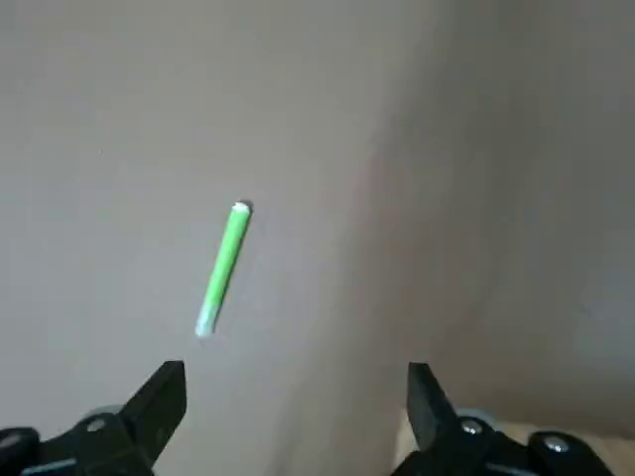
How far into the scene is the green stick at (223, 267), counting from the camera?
around 339 millimetres

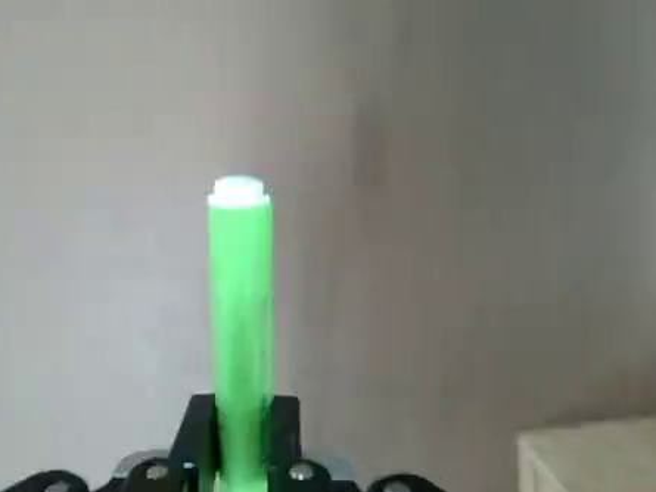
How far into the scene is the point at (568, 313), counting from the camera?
around 358 millimetres

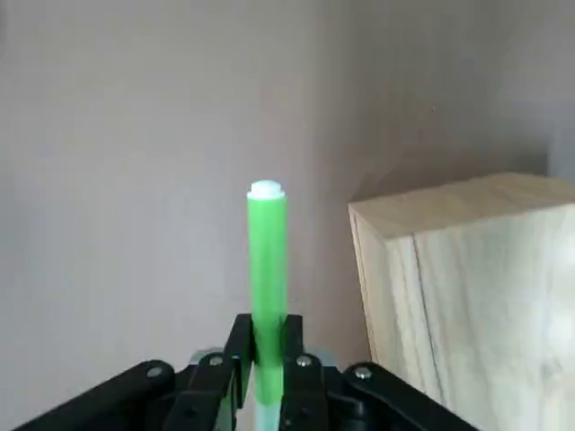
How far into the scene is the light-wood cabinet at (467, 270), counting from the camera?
around 369 millimetres

